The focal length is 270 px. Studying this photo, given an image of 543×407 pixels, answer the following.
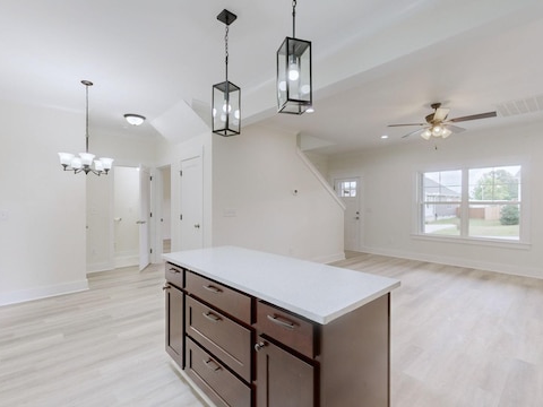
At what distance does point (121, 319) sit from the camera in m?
3.06

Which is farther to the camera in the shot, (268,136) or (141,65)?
(268,136)

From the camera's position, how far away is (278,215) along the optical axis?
5.00 meters

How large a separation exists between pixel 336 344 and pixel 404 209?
20.2ft

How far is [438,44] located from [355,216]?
5948mm

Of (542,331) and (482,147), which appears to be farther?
(482,147)

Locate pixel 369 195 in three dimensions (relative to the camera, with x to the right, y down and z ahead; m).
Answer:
(2.57, -0.23, 7.28)

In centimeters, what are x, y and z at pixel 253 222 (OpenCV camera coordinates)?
(-31, 31, 460)

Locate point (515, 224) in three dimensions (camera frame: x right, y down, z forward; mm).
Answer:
(4580, 393, 5270)

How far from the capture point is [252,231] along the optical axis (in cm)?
458

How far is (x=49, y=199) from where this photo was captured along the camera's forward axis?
3.81m

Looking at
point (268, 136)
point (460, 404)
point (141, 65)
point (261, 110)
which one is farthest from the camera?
point (268, 136)

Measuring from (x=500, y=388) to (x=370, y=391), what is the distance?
4.47ft

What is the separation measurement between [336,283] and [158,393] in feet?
5.00

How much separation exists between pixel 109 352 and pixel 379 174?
6.59m

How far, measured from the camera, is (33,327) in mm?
2850

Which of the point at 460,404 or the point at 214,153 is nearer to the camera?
the point at 460,404

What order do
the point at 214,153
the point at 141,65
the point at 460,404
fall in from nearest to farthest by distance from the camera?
the point at 460,404
the point at 141,65
the point at 214,153

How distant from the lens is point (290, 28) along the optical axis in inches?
87.0

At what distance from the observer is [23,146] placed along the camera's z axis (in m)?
3.63

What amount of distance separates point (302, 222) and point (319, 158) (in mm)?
3035

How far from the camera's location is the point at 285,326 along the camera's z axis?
1249 millimetres

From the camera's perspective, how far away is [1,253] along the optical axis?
3.48 m
